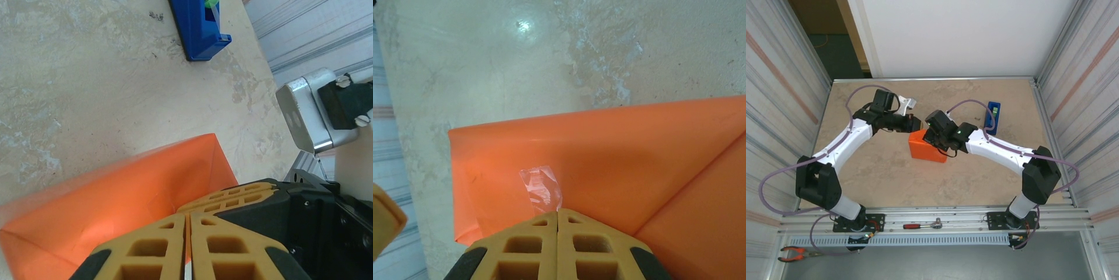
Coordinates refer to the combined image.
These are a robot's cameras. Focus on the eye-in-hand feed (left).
Looking at this photo, what's the depth of the orange sheet at column 134, row 198?
The depth is 13.1 cm.
Looking at this photo, would you say the surface at column 163, row 230 is nearer to the camera than the surface at column 205, row 207?
yes
Range to the surface at column 234, row 16?
Looks like 54.3 cm.
